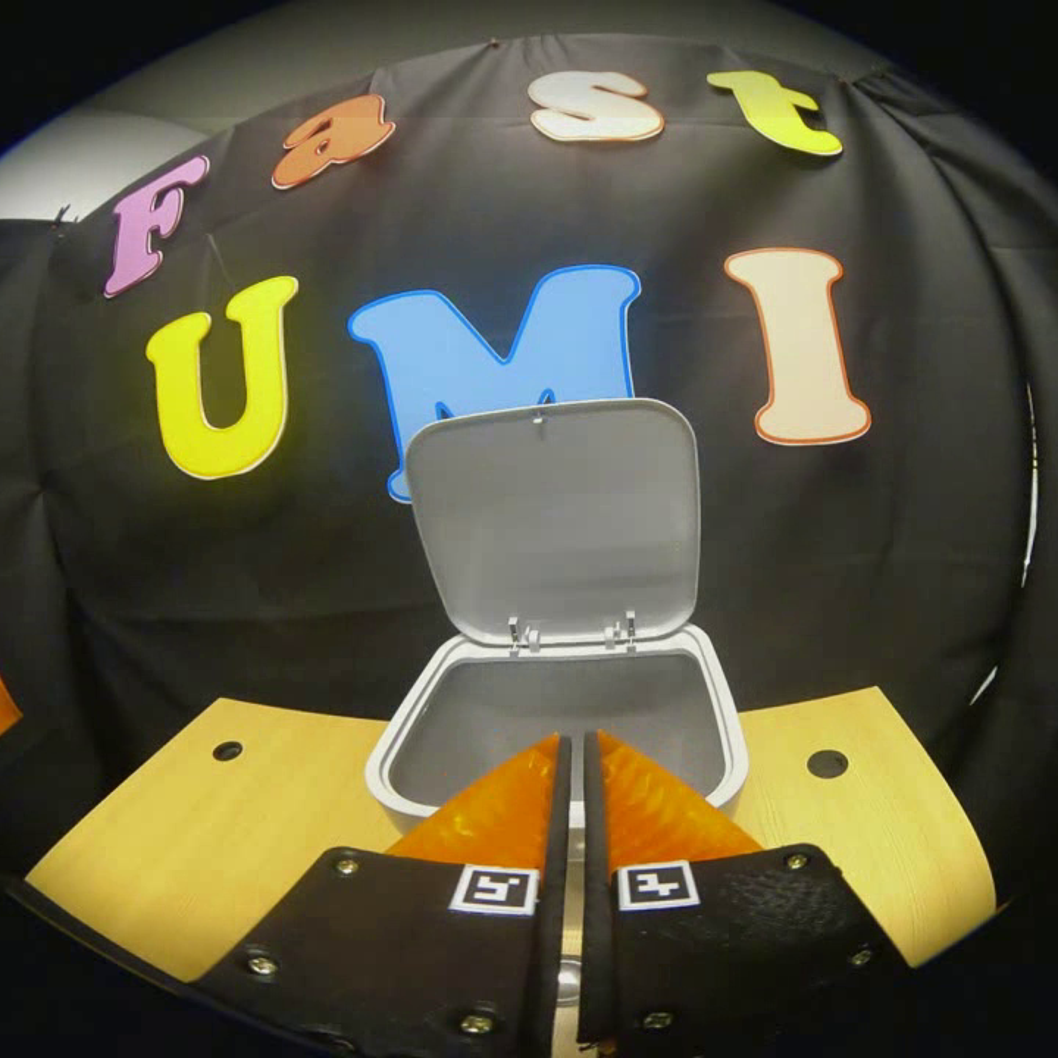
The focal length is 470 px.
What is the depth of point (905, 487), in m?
0.554
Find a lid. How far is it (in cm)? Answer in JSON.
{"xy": [551, 482], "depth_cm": 30.0}
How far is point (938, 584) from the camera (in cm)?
57.7
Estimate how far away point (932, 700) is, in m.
0.633
